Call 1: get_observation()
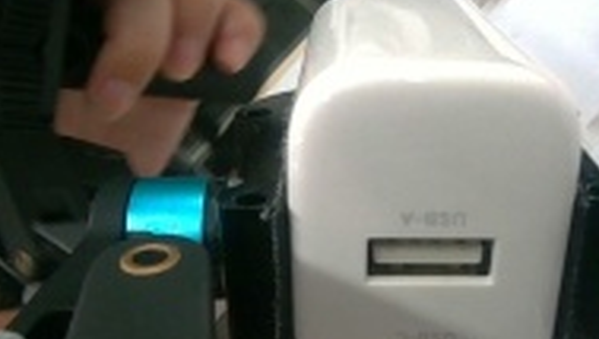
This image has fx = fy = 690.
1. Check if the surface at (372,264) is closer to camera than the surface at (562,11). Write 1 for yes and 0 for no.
1
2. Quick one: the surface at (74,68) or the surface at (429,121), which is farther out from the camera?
the surface at (74,68)
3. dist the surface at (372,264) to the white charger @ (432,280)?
0.008 m
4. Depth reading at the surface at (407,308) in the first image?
0.085 m
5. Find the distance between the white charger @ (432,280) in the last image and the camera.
0.084 m
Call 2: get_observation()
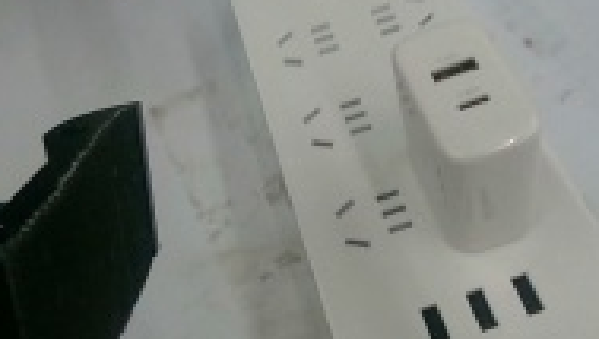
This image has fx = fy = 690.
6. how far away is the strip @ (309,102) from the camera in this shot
0.248 m
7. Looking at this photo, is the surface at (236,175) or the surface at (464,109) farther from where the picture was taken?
the surface at (236,175)
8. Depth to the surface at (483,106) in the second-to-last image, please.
0.075 m
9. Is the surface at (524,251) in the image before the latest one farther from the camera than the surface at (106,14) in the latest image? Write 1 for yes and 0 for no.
0
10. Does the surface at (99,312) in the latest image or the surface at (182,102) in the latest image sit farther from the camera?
the surface at (182,102) in the latest image
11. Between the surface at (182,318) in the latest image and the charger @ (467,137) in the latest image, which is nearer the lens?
the charger @ (467,137) in the latest image
